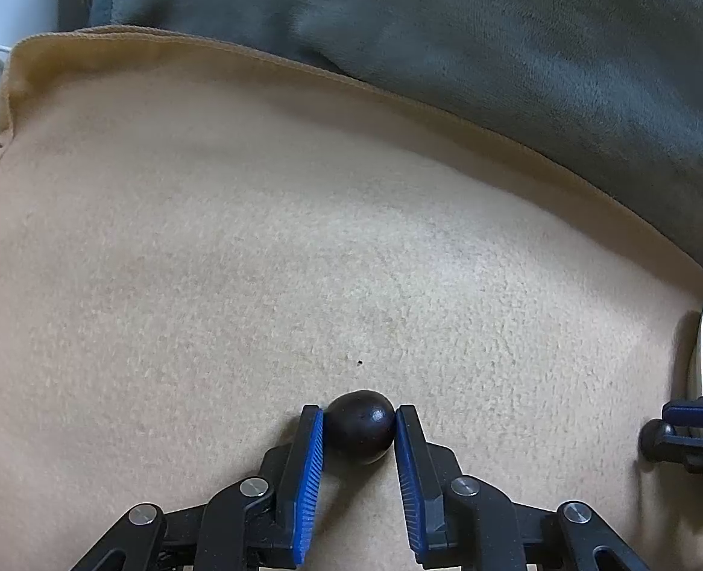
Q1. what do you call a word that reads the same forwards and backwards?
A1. A word that reads the same both ways is called a palindrome.

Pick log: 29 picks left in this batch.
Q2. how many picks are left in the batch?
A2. 29 picks

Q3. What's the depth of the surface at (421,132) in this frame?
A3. around 7.4in

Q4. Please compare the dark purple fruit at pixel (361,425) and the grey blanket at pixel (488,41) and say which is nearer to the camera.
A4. the dark purple fruit

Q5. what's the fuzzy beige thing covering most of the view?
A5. a tan cloth or blanket

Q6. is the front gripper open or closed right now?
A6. partly closed, gripping something

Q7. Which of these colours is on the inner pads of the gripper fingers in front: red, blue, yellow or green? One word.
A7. Blue

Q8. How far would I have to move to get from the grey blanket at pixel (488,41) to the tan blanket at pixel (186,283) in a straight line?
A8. around 6.4in

